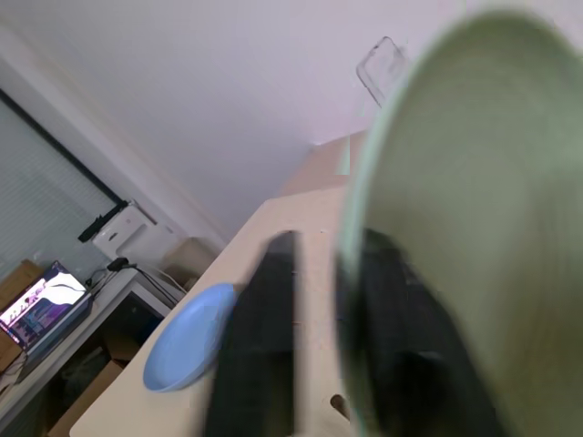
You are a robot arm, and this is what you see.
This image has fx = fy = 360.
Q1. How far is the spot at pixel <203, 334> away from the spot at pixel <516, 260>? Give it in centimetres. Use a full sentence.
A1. The real-world distance between the spot at pixel <203, 334> and the spot at pixel <516, 260> is approximately 49.6 centimetres.

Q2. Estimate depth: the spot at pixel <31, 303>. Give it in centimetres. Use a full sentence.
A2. The camera sees the spot at pixel <31, 303> at a depth of 154.2 centimetres.

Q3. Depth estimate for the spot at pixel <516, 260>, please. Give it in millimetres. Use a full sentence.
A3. Relative to the camera, the spot at pixel <516, 260> sits at a depth of 149 millimetres.

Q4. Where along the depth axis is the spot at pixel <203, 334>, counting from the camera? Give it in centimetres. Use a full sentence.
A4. Along the camera's viewing axis, the spot at pixel <203, 334> is 55.9 centimetres out.

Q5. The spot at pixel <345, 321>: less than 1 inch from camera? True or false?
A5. false

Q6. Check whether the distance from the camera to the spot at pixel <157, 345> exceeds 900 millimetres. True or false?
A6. false

